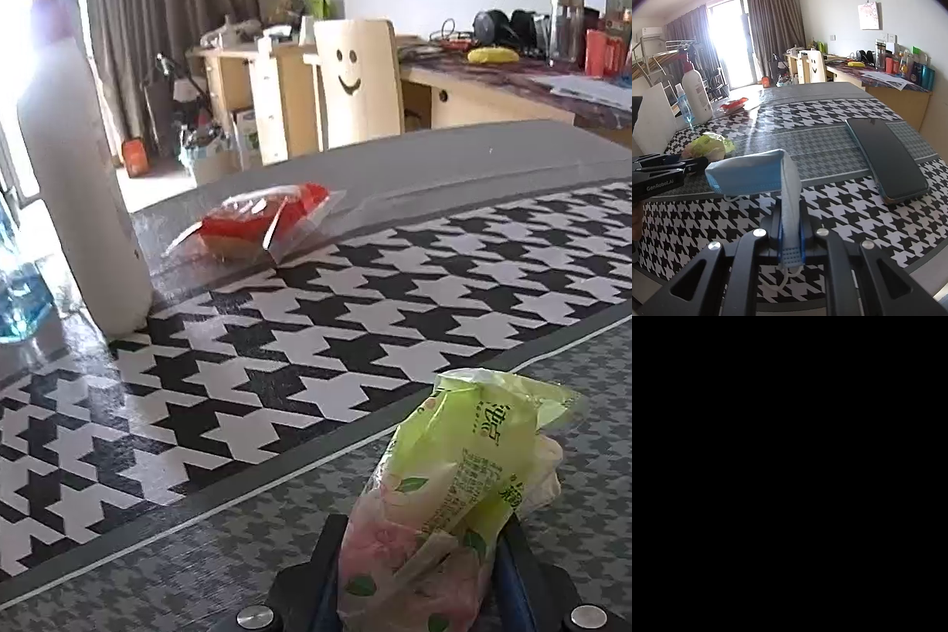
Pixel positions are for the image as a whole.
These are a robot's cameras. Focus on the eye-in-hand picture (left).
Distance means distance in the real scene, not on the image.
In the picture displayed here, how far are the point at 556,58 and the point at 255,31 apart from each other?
201.5cm

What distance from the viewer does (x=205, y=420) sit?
0.176 meters

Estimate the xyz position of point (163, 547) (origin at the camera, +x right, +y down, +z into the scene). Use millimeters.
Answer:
(-53, 71, 135)

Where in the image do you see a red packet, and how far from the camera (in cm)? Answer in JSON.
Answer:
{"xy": [261, 222], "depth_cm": 25.2}

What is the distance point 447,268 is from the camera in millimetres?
232

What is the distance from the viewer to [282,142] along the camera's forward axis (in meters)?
1.701

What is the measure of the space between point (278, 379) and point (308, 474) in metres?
0.047

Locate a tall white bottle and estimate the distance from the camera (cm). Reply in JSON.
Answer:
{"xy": [81, 192], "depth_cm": 18.6}

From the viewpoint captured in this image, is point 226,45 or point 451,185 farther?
point 226,45

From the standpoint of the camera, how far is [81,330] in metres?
0.243

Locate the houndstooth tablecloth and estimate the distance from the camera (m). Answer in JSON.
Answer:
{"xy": [278, 347], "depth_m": 0.203}

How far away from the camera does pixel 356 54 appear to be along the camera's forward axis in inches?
36.51

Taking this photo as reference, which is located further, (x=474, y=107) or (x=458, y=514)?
(x=474, y=107)

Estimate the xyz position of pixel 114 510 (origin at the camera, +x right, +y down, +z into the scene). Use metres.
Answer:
(-0.075, 0.064, 0.150)

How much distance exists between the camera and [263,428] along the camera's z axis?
0.553 ft

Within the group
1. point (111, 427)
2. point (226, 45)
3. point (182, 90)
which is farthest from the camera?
point (182, 90)

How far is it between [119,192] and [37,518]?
0.475 ft

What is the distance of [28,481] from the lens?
0.166 m

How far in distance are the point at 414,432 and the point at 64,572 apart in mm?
129

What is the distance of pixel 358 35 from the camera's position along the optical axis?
883 millimetres
